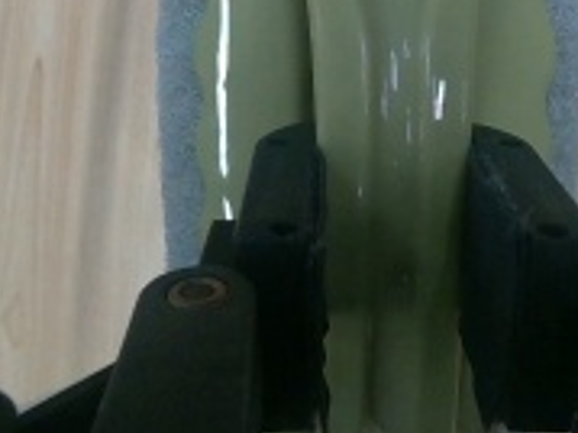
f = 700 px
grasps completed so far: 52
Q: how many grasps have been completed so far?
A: 52 grasps
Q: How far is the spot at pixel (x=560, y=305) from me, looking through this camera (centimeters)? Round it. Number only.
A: 8
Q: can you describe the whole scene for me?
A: two dark gripper fingers reach in from the bottom, with a glossy olive green object between them. the green thing has a raised middle part and a wavy edge, and it sits on a grey speckled surface. there's light wood grain on the left side.
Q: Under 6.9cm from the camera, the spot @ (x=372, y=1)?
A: no
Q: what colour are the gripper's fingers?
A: black
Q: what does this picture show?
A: a close-up of a gripper's two fingers on either side of a shiny green object.
